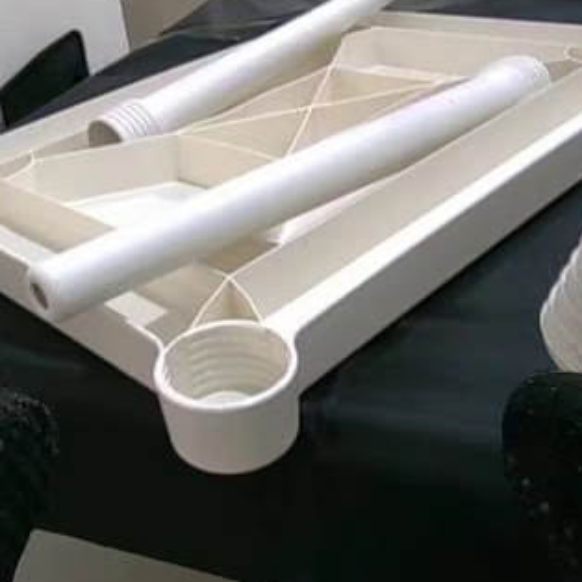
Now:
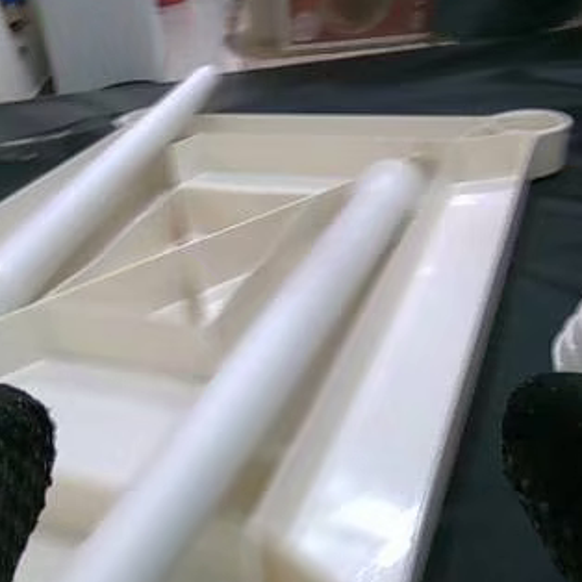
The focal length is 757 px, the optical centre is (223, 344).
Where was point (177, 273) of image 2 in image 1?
[290, 126]
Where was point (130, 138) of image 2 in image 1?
[306, 19]
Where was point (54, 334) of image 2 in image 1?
[178, 157]
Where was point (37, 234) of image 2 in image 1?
[196, 85]
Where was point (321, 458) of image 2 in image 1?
[315, 255]
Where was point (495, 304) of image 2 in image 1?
[560, 189]
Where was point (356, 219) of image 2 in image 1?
[448, 95]
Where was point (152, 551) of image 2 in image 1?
[138, 259]
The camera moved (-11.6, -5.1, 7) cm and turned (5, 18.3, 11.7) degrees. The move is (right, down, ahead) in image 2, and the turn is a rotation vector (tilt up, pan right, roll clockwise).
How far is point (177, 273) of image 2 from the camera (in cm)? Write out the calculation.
In image 1: (290, 126)
Lens distortion: small
Without the rotation = (290, 126) rotated by (-5, -18.3, -11.7) degrees = (7, 206)
Shift in x = 7 - 177 = -170 px
Pixels from centre = 7 - 223 = -216 px
Depth = (focal length × move right - pixels from centre × move ahead) / shift = (757 × (-11.6) - (-216) × 7) / (-170) = (-8781.2 - (-1512)) / (-170) = -7269.2 / (-170) = 42.8 cm
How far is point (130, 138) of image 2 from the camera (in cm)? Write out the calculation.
In image 1: (306, 19)
Lens distortion: small
Without the rotation = (306, 19) rotated by (-5, -18.3, -11.7) degrees = (3, 101)
Shift in x = 3 - 130 = -127 px
Pixels from centre = 3 - 223 = -220 px
Depth = (focal length × move right - pixels from centre × move ahead) / shift = (757 × (-11.6) - (-220) × 7) / (-127) = (-8781.2 - (-1540)) / (-127) = -7241.2 / (-127) = 57.0 cm
